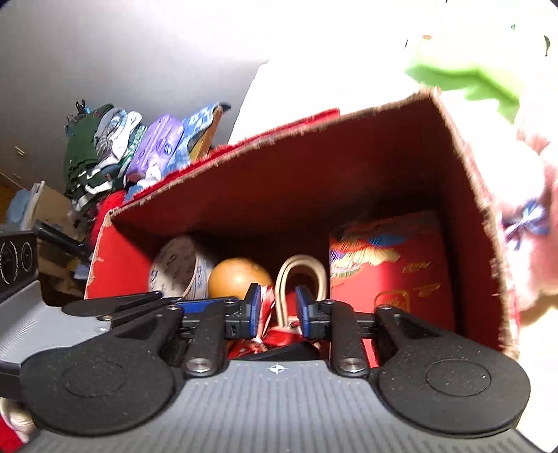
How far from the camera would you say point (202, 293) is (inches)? Maybe 8.8 inches.
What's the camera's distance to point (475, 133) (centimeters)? The depth is 18.4 centimeters.
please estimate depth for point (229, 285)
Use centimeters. I'd say 20.1 centimeters.
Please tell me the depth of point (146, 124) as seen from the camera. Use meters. About 0.710 meters from the camera.
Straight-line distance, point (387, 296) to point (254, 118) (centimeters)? About 35.1 centimeters.
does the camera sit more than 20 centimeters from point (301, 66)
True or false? True
